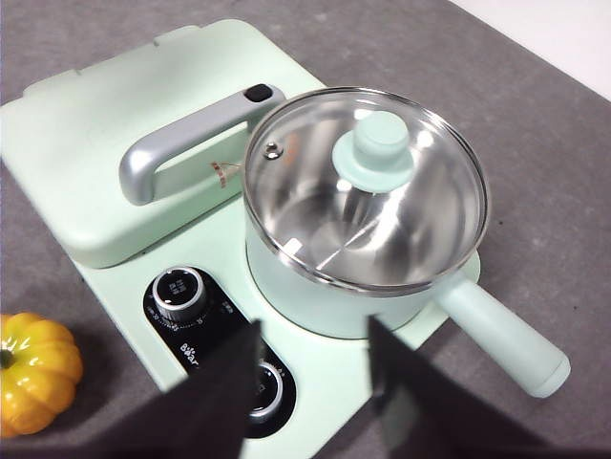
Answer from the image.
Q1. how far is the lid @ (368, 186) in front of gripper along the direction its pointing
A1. 133 mm

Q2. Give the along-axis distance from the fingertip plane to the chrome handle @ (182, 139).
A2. 193 mm

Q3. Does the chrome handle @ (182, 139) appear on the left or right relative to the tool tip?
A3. left

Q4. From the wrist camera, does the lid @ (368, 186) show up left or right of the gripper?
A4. right

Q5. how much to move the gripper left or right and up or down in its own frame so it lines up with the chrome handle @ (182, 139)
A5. 90 mm left / 22 mm up

